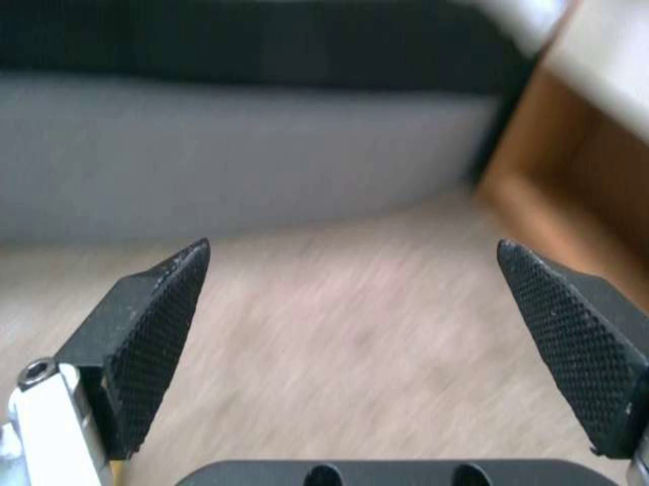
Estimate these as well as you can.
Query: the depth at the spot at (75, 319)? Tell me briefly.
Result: Looks like 40.4 cm.
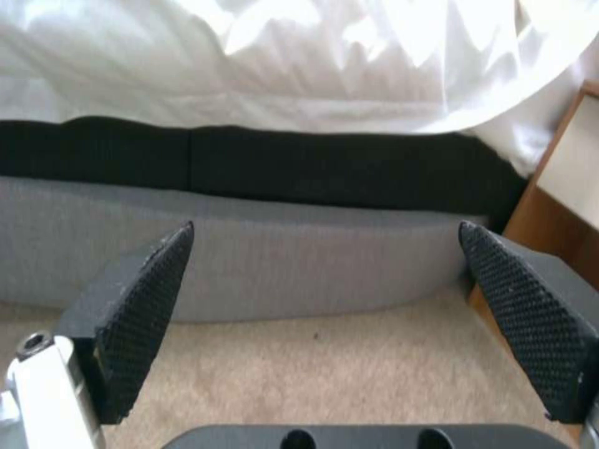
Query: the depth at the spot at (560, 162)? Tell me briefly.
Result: Looks like 58.0 cm.
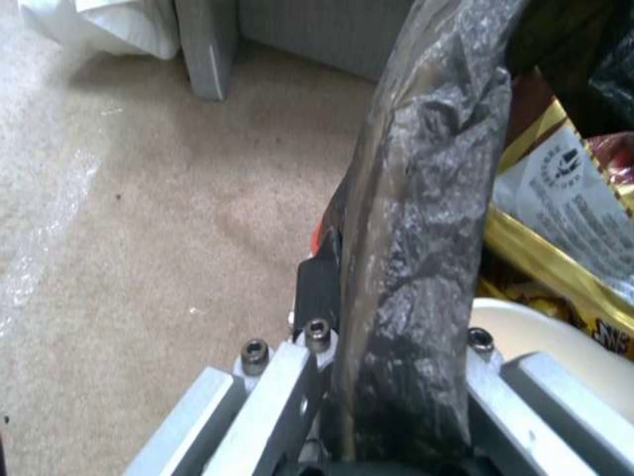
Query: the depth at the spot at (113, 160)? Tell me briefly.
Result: Looks like 49.2 cm.
